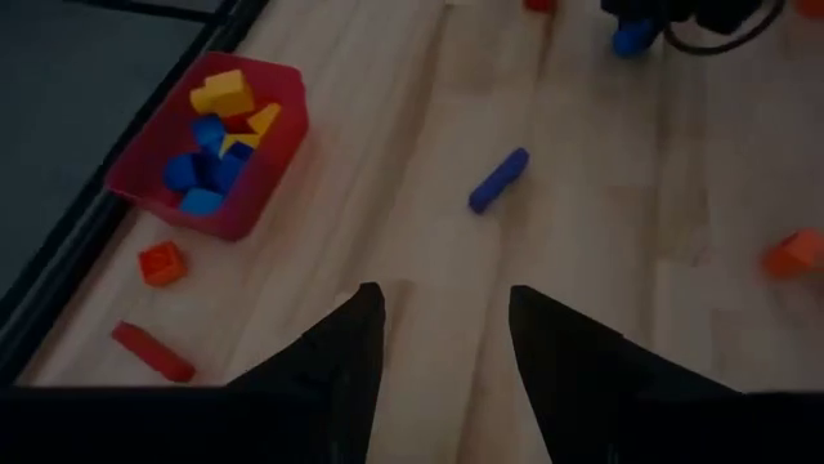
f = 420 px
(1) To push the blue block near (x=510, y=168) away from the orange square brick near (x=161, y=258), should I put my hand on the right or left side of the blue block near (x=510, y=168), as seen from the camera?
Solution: left
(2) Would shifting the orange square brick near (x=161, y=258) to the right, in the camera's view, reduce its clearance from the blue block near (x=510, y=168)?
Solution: yes
